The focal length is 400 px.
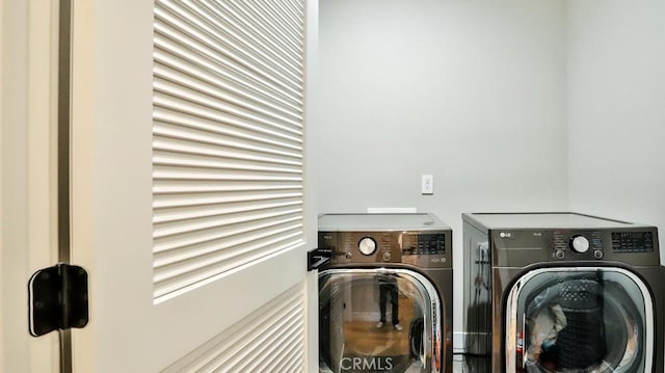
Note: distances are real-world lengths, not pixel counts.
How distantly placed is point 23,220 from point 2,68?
0.53ft

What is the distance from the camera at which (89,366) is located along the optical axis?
0.47 metres

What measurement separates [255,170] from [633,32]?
180 centimetres

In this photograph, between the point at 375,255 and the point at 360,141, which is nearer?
the point at 375,255

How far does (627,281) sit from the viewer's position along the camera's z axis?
4.90ft

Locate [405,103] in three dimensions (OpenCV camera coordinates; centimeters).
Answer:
(43, -49, 240)

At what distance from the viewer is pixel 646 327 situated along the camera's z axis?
1.48 meters

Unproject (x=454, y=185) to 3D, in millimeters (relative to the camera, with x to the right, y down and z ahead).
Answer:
(718, -6, 2377)

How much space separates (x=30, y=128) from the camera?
45 centimetres

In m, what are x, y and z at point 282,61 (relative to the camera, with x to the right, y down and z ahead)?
(-0.14, -0.34, 1.09)

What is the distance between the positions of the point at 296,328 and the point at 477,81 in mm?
1834

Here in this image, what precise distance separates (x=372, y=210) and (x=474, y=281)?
0.74m

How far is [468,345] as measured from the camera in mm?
2008

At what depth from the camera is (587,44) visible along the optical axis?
211cm

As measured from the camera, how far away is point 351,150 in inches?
95.3

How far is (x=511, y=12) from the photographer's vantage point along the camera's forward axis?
7.72ft

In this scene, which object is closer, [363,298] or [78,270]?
[78,270]

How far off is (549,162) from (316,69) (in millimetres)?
1639

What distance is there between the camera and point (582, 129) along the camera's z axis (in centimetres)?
218

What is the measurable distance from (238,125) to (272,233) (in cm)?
31

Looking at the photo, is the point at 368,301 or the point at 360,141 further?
the point at 360,141

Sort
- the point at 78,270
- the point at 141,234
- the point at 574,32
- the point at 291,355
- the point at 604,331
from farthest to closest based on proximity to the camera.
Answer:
1. the point at 574,32
2. the point at 604,331
3. the point at 291,355
4. the point at 141,234
5. the point at 78,270

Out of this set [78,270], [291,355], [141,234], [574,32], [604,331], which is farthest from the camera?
[574,32]
